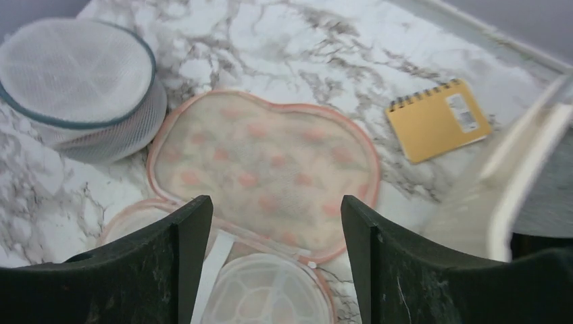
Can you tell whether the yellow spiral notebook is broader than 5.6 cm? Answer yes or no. yes
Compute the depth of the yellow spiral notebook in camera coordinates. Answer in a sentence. The depth of the yellow spiral notebook is 36.5 cm.
